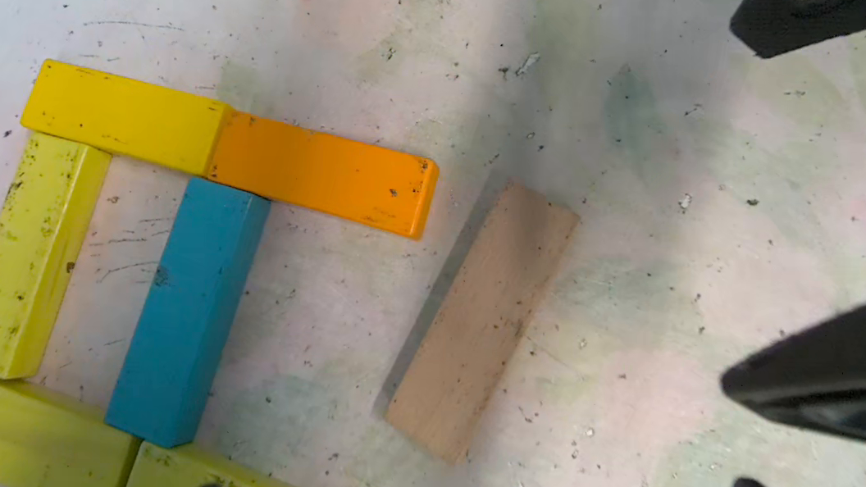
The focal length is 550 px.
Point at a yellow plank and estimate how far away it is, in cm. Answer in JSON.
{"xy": [15, 434], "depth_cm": 20.2}
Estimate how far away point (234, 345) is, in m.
0.213
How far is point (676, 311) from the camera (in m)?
0.195
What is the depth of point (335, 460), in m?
0.200
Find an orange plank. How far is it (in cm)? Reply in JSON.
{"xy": [343, 177], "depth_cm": 20.8}
